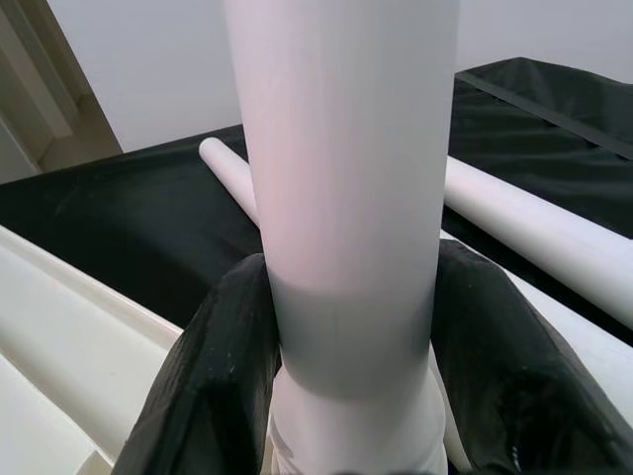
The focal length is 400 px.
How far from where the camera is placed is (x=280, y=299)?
7.7cm

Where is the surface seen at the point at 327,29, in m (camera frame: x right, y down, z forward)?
(0.001, -0.028, 0.055)

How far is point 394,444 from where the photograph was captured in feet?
0.283

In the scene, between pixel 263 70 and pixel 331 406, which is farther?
pixel 331 406

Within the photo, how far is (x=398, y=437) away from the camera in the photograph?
0.283ft

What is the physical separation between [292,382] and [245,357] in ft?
0.088

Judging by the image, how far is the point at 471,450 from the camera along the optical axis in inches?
2.68

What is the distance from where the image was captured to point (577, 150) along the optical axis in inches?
12.59

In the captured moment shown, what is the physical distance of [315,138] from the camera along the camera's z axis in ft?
0.198

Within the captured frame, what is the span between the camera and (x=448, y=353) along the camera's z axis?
73 millimetres

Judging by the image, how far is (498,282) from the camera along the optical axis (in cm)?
6.9

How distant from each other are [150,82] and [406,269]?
1.564ft

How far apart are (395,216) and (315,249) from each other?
0.047 ft

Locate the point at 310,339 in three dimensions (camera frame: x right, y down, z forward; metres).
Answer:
(-0.001, 0.020, 0.076)

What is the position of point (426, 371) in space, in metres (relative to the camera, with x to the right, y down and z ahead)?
(0.024, 0.030, 0.087)

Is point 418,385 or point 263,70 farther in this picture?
point 418,385

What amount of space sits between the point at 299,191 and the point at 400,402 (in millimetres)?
50

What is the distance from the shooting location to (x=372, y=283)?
0.068 meters

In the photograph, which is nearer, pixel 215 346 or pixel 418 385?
pixel 215 346

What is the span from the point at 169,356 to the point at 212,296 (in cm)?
1.2

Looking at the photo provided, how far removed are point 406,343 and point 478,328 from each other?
0.016 metres
